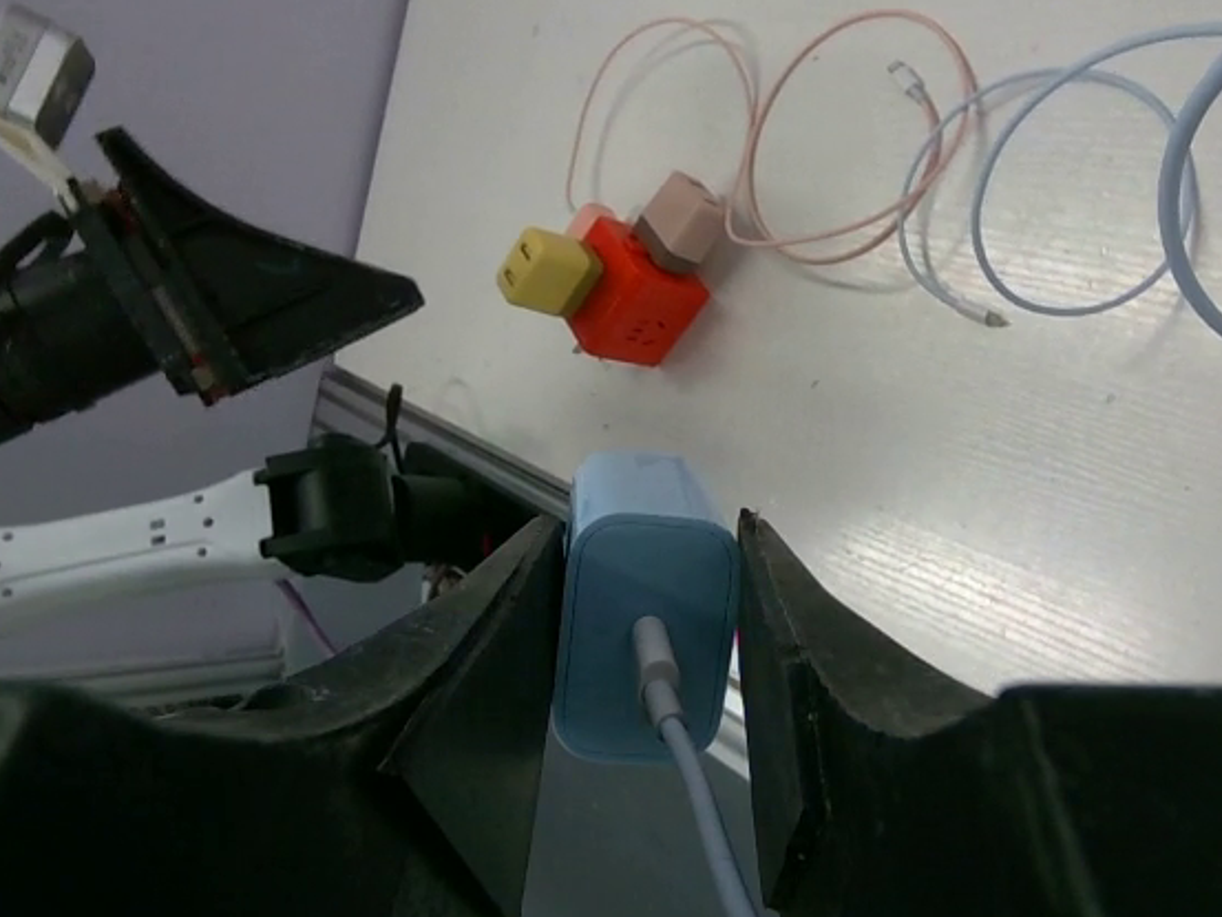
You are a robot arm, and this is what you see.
A graduated filter darkens the photo progressively toward its top edge. Which of the light-blue plug or the yellow charger gets darkened more? the yellow charger
Judging sizes from this photo as if everything were the same distance away, would you overestimate or underestimate the size of the light-blue plug relative to the yellow charger? overestimate
